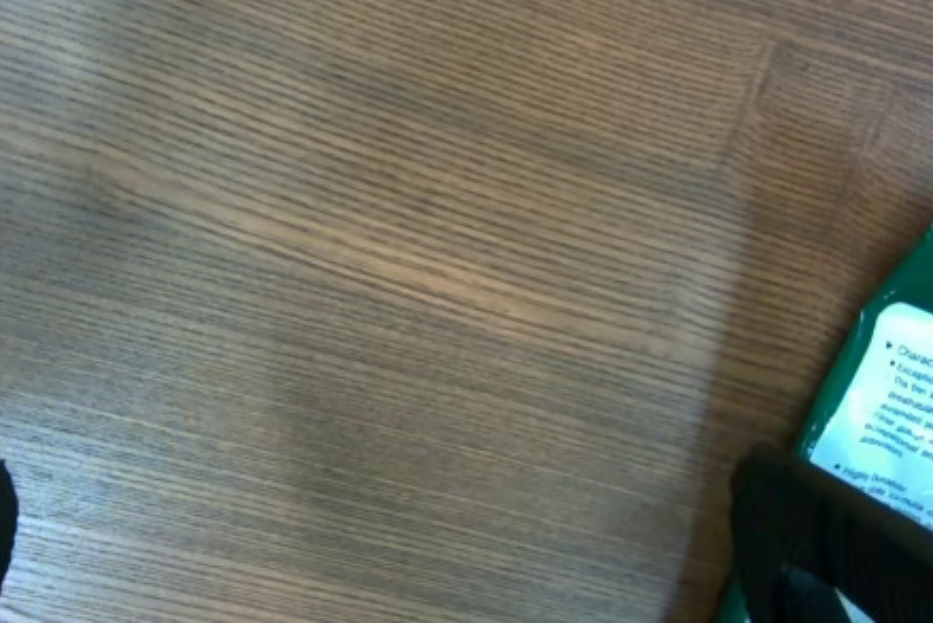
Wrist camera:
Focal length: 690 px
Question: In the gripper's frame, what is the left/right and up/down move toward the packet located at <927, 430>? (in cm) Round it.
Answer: 15 centimeters to the right; 5 centimeters down.

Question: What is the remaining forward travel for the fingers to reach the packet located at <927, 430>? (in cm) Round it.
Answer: 7 centimeters.

